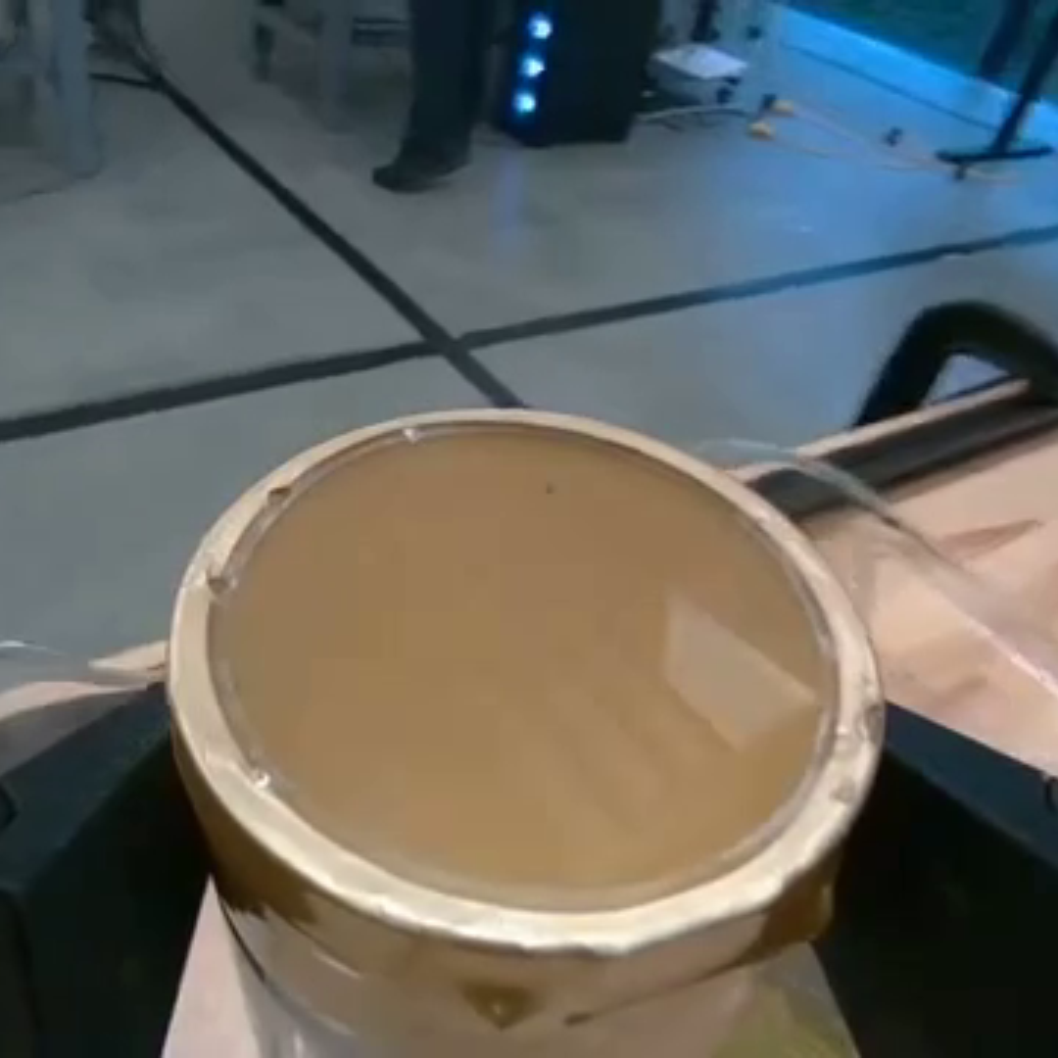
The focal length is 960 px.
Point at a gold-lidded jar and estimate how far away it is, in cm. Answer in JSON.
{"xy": [527, 695], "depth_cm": 10.1}
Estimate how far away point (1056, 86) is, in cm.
405.2
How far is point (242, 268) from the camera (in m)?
2.50
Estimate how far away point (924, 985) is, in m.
0.08
